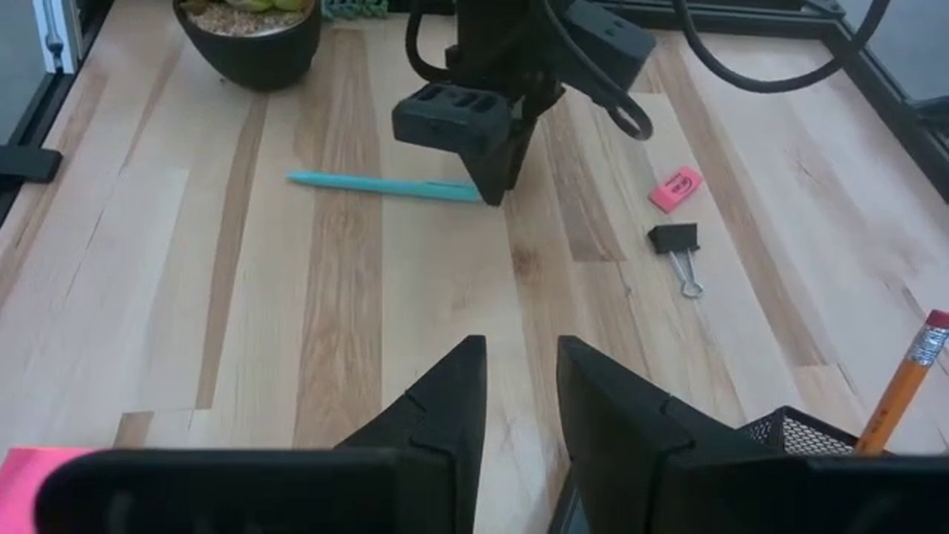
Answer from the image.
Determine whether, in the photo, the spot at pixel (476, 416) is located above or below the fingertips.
The spot at pixel (476, 416) appears below the fingertips in the photo.
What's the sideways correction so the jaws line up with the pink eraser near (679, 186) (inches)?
Close to 5.9 in right.
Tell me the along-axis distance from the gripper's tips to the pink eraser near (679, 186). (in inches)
I'd say 11.3 in.
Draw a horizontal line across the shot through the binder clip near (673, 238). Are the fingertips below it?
Yes.
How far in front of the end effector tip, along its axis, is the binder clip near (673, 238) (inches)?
The binder clip near (673, 238) is 9.4 in ahead.
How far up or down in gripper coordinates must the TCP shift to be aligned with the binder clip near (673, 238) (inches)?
Go 1.7 in down.
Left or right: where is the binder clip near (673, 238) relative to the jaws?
Right, I think.
